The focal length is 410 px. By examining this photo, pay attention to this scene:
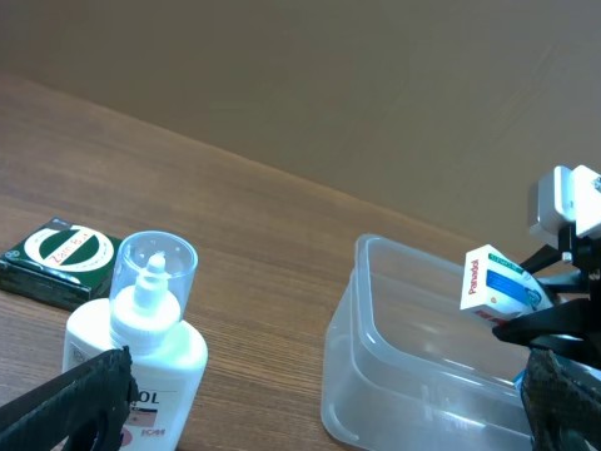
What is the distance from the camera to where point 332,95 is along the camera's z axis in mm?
552

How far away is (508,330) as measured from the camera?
0.276 meters

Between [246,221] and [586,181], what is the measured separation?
0.336 meters

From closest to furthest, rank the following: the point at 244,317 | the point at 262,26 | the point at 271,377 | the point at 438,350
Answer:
the point at 271,377 < the point at 244,317 < the point at 438,350 < the point at 262,26

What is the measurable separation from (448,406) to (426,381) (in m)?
0.028

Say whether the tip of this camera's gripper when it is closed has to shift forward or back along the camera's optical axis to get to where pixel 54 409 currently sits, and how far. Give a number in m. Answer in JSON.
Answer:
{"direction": "back", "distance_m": 0.022}

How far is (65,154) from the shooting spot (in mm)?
454

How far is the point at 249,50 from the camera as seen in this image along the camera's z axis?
0.530m

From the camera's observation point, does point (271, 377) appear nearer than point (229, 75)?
Yes

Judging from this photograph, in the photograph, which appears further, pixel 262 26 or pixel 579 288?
pixel 262 26

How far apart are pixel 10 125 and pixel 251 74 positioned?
0.915ft

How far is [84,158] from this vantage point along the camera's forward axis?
0.461 m

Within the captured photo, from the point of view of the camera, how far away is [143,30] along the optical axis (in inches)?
20.68

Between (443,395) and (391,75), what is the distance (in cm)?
42.2

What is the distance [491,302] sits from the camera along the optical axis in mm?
266

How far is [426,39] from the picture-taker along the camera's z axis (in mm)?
506

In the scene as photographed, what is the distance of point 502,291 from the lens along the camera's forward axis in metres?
0.273

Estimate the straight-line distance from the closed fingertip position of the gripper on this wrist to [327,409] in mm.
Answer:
204

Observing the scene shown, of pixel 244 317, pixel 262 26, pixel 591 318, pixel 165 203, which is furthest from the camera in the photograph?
pixel 262 26

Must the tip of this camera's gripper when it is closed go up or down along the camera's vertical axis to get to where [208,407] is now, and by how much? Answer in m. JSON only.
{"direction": "down", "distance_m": 0.083}

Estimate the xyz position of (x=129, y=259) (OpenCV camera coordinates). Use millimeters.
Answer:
(-67, 14, 166)

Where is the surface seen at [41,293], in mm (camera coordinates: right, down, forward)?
(-175, 46, 287)

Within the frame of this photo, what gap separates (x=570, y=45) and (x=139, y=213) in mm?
558

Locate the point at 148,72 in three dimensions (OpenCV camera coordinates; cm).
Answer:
(-20.0, -20.3, 55.2)

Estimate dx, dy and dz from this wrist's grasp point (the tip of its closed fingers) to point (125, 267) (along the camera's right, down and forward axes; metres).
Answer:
(-0.074, -0.018, 0.069)

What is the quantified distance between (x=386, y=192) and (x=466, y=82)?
19.2cm

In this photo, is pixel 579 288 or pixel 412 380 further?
pixel 579 288
